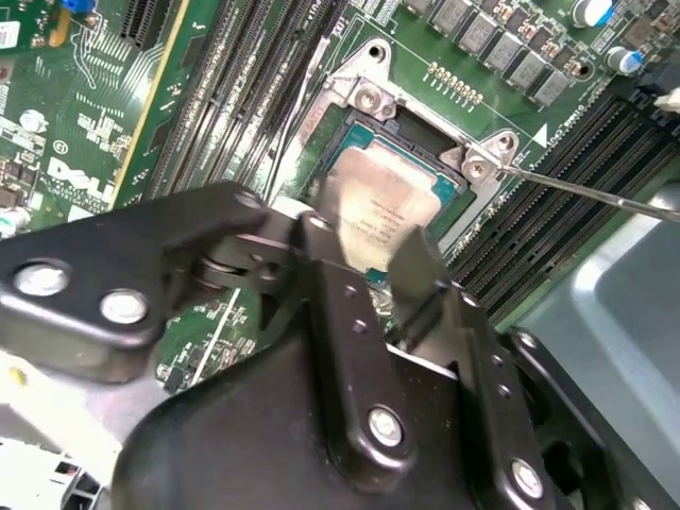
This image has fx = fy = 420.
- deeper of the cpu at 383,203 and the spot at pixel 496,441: the cpu at 383,203
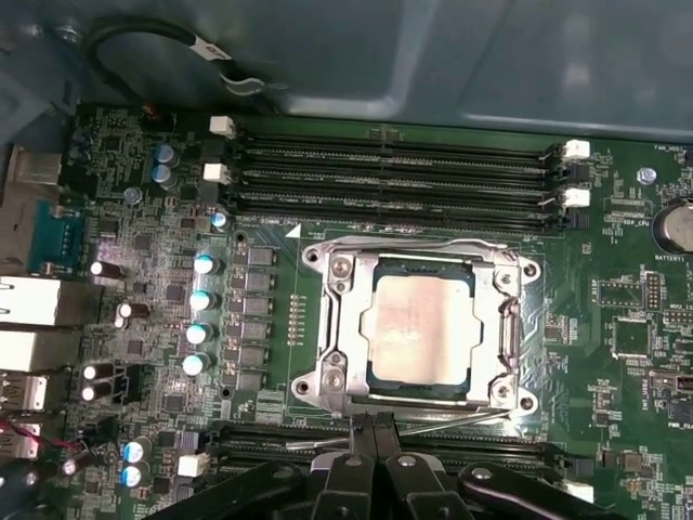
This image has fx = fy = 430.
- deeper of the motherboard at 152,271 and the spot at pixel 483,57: the motherboard at 152,271
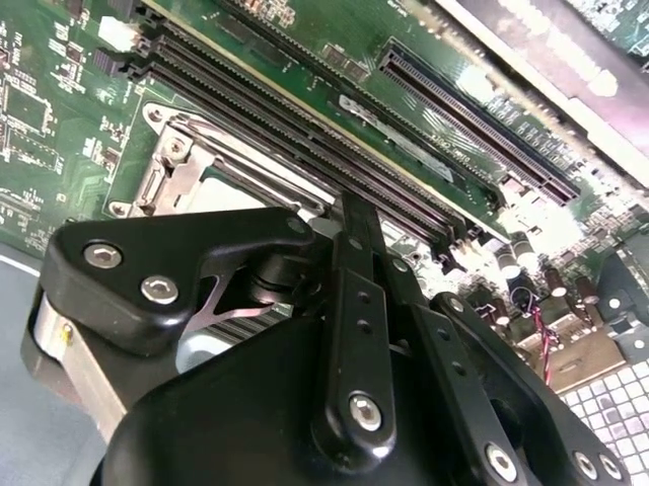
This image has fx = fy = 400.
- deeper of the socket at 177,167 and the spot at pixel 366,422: the socket at 177,167
